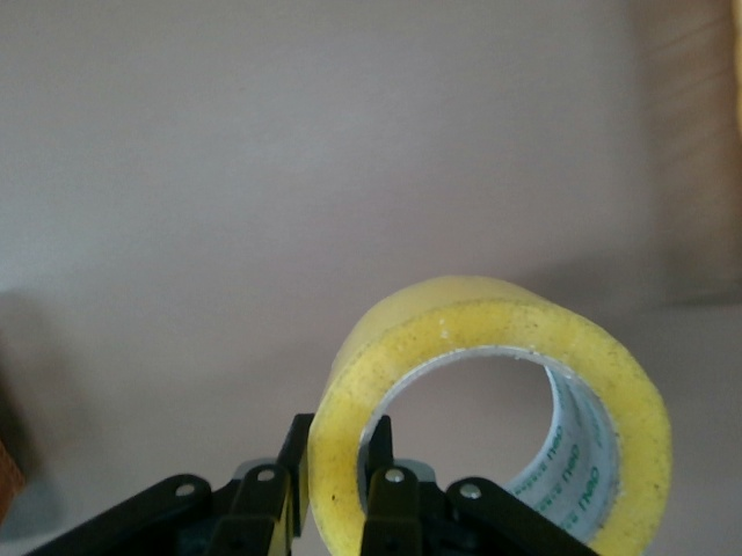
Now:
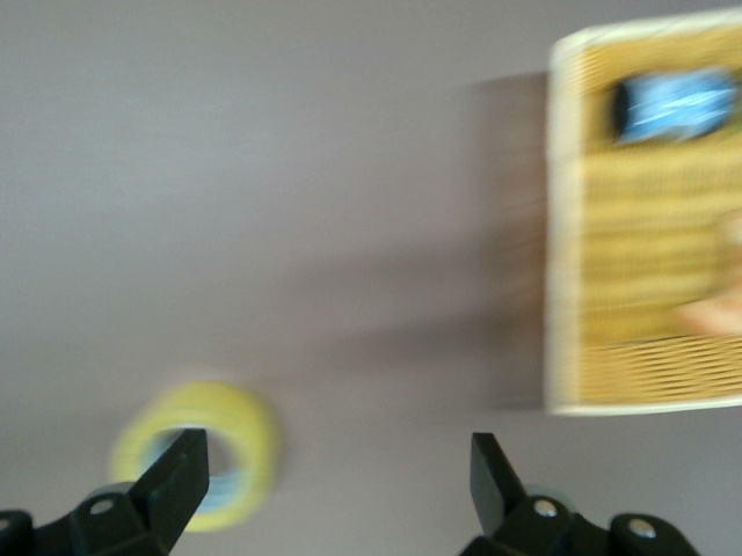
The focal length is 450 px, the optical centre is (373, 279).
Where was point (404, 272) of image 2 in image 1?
[539, 143]
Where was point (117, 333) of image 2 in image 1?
[251, 252]
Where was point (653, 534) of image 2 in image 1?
on the gripper
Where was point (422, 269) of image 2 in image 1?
[561, 136]
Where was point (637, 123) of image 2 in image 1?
out of view
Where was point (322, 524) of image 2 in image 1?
[475, 447]
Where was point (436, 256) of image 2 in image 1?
[577, 117]
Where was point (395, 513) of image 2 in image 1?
hidden
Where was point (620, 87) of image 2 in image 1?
out of view
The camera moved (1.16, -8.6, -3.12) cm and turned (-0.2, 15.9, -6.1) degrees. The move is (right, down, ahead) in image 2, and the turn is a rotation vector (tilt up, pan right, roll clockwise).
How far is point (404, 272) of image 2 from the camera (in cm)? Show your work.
Match in image 1: (539, 143)
Lens distortion: small
With the camera's turn undone = (539, 143) rotated by (0.2, -15.9, 6.1) degrees = (420, 161)
Parallax in y = 161 - 272 = -111 px
Pixels from centre = 161 - 279 = -118 px
Depth = (focal length · move down - pixels from centre · move ahead) / parallax = (450 · (-8.6) - (-118) · (-3.12)) / (-111) = (-3870 - 368.16) / (-111) = -4238.16 / (-111) = 38.2 cm
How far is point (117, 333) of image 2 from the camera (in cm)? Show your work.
Match in image 1: (251, 252)
Lens distortion: small
With the camera's turn undone = (251, 252) rotated by (0.2, -15.9, 6.1) degrees = (106, 225)
Parallax in y = 225 - 333 = -108 px
Pixels from centre = 225 - 279 = -54 px
Depth = (focal length · move down - pixels from centre · move ahead) / parallax = (450 · (-8.6) - (-54) · (-3.12)) / (-108) = (-3870 - 168.48) / (-108) = -4038.48 / (-108) = 37.4 cm
